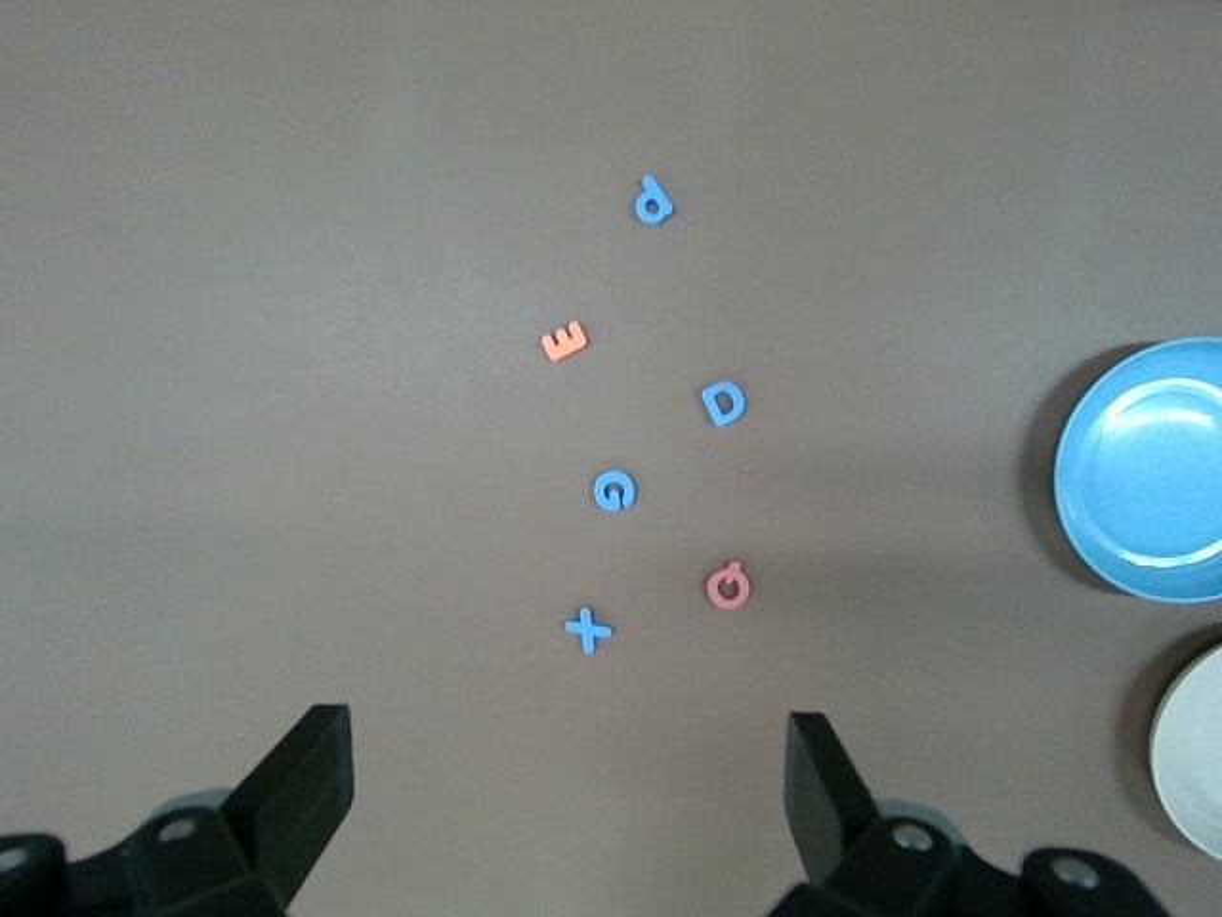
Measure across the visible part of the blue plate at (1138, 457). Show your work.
Actual span ≈ 18.2 cm
Edge pixels: (1137, 354), (1137, 595)
Apparent span = 595 - 354 = 241 px
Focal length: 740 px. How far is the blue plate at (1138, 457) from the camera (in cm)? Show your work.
Distance = focal length · actual span / apparent span = 740 · 18.2 / 241 = 55.9 cm
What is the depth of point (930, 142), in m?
0.555
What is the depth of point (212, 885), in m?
0.088
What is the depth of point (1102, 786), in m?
0.598
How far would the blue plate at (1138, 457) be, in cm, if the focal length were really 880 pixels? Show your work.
Distance = focal length · actual span / apparent span = 880 · 18.2 / 241 = 66.5 cm
